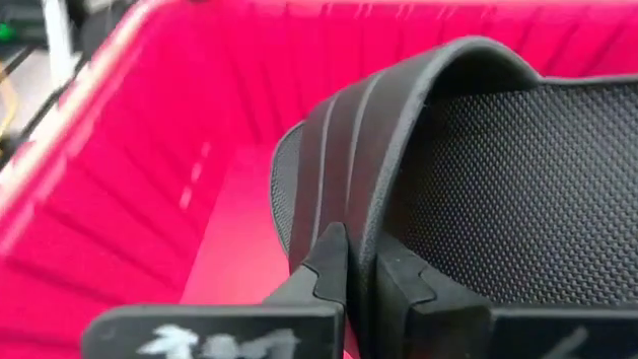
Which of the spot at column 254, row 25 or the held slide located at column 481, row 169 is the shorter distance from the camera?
The held slide located at column 481, row 169.
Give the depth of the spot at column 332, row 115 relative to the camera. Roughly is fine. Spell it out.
Thirteen centimetres.
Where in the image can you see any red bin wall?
column 127, row 169
